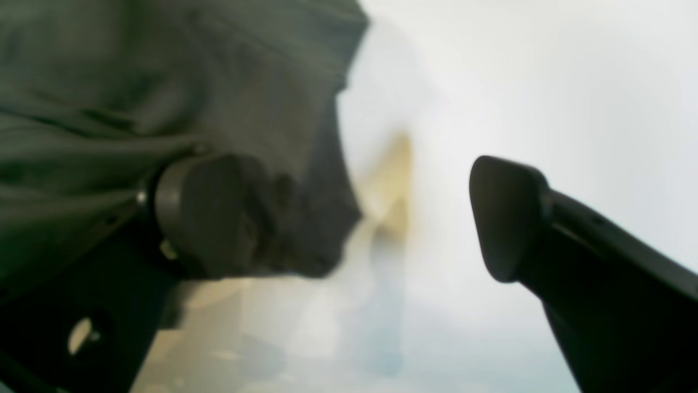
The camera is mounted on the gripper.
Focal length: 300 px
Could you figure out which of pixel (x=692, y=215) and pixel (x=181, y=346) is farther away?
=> Looks like pixel (x=692, y=215).
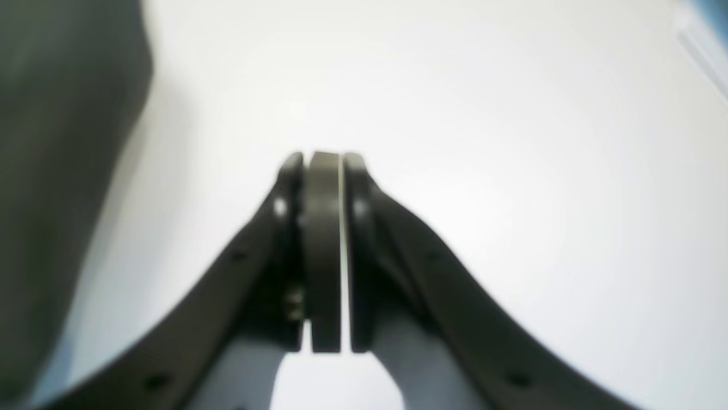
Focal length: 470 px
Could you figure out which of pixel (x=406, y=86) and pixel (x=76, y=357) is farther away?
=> Looks like pixel (x=406, y=86).
